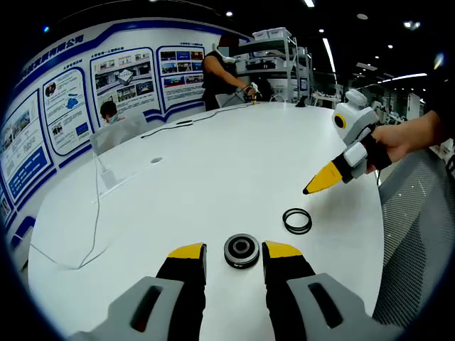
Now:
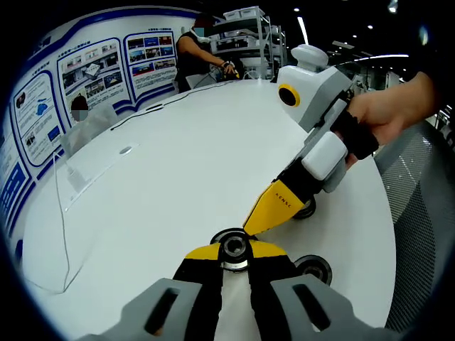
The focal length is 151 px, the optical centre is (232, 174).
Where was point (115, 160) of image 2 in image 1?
[146, 167]
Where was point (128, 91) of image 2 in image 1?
[158, 102]
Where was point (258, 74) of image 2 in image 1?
[284, 97]
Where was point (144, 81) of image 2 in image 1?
[175, 93]
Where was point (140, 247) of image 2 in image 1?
[164, 240]
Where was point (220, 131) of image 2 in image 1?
[243, 154]
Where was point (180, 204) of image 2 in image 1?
[202, 211]
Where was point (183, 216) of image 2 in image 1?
[204, 221]
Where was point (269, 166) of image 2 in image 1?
[280, 189]
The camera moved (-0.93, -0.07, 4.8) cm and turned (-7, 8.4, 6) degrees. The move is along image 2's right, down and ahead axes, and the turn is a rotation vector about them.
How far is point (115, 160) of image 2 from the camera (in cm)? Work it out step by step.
In image 1: (146, 167)
Lens distortion: too large to triangulate
Depth by eye: about 31.6 cm
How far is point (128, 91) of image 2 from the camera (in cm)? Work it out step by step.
In image 1: (158, 102)
Lens distortion: too large to triangulate
Depth by eye: about 149.0 cm
